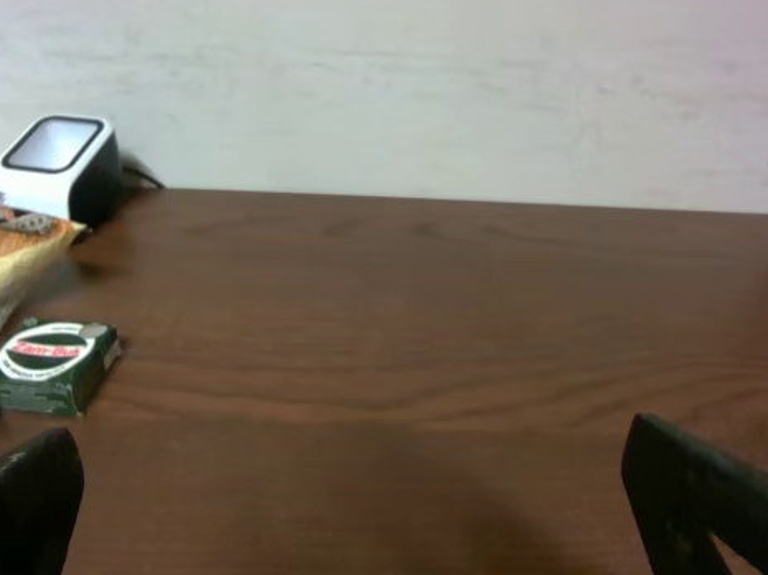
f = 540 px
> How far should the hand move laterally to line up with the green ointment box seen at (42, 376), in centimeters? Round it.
Estimate: 18 centimeters to the left.
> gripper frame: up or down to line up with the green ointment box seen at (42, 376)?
It's down.
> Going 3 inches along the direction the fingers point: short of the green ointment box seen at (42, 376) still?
Yes
